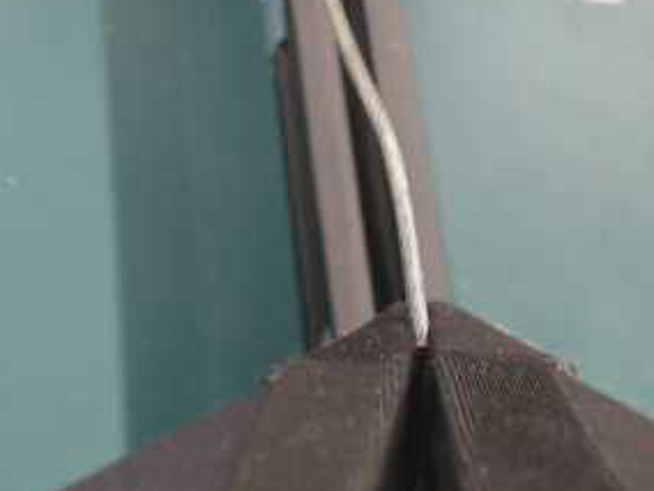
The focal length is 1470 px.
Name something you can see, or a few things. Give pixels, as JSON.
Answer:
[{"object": "wire", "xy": [351, 72]}]

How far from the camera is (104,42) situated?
281 mm

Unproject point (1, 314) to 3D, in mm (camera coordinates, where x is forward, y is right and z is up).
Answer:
(247, -55, -12)

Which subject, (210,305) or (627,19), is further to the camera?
(627,19)

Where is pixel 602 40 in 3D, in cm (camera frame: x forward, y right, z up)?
(31.0, 5.8, 4.3)

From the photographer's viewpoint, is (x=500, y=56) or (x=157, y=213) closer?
(x=157, y=213)

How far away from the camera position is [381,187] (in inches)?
9.30

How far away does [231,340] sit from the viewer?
254 mm

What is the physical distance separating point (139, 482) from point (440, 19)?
23.7 cm

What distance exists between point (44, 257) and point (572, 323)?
9.7cm

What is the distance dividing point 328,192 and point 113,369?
0.049 meters

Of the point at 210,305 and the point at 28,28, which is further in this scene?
the point at 28,28

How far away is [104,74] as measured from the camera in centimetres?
27.7

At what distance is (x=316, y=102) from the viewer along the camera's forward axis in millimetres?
239

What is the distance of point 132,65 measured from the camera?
0.280 metres

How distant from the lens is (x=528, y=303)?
0.893 feet

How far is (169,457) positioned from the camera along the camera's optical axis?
0.268 feet

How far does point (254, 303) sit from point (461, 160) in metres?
0.055
